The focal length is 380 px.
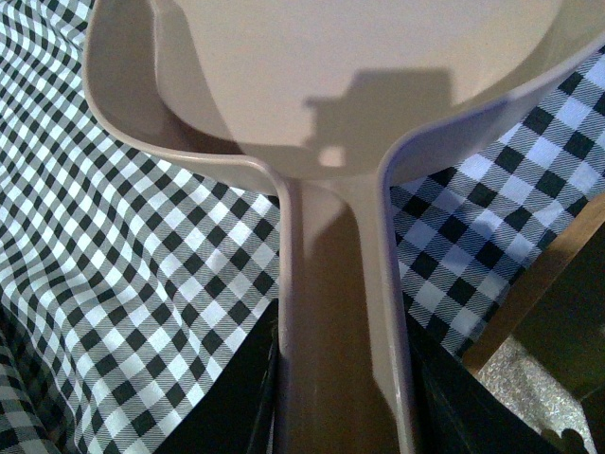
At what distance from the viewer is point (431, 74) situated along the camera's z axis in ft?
0.55

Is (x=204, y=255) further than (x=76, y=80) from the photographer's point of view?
No

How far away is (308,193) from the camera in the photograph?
0.11m

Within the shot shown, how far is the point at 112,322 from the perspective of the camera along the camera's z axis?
219 millimetres

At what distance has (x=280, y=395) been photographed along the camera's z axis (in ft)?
0.25

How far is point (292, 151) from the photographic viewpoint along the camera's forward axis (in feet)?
0.58

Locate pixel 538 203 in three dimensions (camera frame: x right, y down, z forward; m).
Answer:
(0.103, -0.010, 0.164)

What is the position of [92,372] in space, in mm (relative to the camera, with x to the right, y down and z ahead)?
(-116, 80, 206)

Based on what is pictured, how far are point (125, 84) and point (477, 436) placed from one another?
0.648 ft

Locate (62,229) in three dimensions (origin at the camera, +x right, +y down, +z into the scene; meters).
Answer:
(-0.174, 0.002, 0.271)

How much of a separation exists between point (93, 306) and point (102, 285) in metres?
0.02

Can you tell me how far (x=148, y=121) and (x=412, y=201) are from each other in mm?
133

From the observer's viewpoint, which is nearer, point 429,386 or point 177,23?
point 429,386

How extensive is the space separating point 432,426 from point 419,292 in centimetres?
9.9

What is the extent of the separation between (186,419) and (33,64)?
1.315ft

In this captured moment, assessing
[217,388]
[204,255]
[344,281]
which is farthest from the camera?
[204,255]

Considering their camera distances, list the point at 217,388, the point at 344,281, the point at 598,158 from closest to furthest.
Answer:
the point at 217,388 < the point at 344,281 < the point at 598,158

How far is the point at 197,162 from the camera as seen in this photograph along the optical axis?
10.9cm

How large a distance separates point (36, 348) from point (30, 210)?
110mm

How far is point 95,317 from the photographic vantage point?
0.22 m

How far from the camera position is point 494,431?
6.1cm

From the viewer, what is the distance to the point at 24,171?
0.31m

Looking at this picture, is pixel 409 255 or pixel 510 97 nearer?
pixel 510 97
